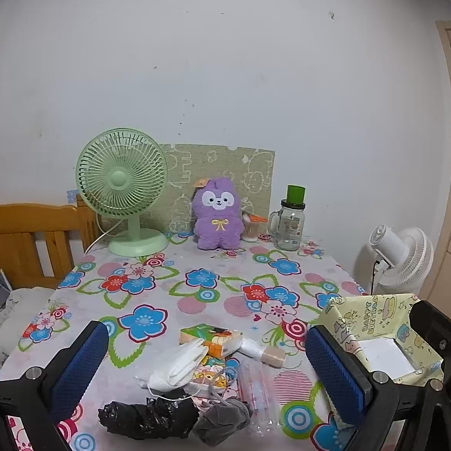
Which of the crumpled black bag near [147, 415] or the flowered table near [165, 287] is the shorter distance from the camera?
crumpled black bag
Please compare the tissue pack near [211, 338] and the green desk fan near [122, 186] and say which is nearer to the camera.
tissue pack
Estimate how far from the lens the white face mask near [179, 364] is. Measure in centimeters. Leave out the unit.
23.1
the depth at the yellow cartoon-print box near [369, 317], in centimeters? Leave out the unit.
29.6
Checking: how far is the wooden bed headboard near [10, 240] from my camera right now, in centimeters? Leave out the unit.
70.2
